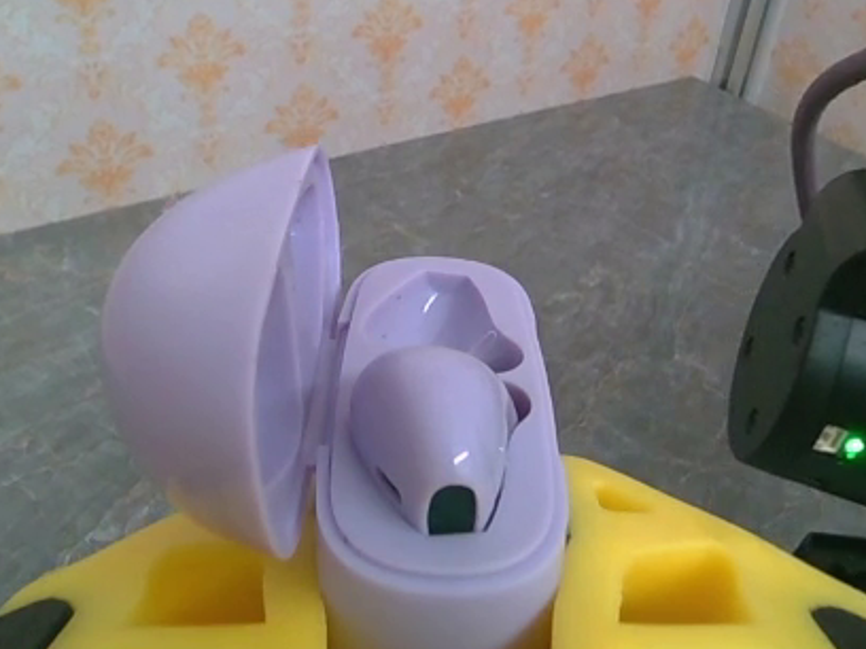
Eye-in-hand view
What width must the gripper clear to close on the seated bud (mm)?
13
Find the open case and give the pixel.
(438, 584)
